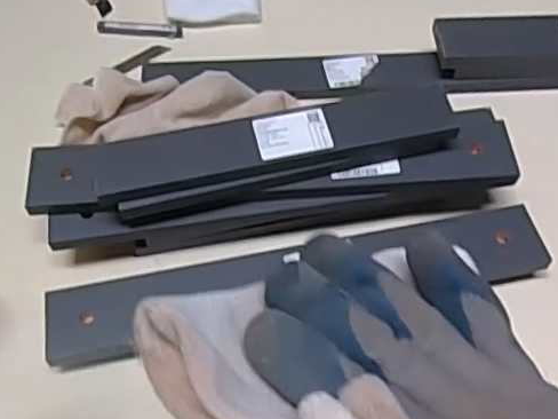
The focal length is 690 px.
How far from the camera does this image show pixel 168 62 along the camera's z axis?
782 millimetres

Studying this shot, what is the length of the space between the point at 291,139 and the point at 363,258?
1.055 ft

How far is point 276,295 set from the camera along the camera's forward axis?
0.245 meters

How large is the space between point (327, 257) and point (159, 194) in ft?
1.102

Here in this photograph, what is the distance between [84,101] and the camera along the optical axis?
708 millimetres

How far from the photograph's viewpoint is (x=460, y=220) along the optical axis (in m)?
0.632

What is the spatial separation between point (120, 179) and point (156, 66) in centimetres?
20.5

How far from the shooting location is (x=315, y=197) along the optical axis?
2.026ft

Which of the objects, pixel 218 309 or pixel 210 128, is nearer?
pixel 218 309

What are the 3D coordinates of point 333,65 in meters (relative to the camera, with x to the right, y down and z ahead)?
(0.059, -0.157, 0.747)

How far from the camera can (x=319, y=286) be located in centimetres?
23.9

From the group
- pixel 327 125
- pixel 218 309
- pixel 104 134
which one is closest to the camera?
pixel 218 309

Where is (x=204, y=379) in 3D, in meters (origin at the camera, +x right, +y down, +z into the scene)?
(-0.022, 0.050, 0.206)

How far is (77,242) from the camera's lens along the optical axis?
599 millimetres

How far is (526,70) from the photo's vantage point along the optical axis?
2.392ft

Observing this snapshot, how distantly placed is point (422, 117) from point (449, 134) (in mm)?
29

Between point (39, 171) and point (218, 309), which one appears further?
point (39, 171)

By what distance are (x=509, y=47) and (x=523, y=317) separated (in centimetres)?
29.0

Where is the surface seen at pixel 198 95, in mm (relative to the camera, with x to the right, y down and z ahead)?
(-81, -115, 690)

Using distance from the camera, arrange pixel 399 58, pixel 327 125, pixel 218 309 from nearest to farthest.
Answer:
pixel 218 309 < pixel 327 125 < pixel 399 58

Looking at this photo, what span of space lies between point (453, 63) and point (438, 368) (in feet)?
1.767

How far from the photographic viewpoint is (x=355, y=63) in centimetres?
74.5
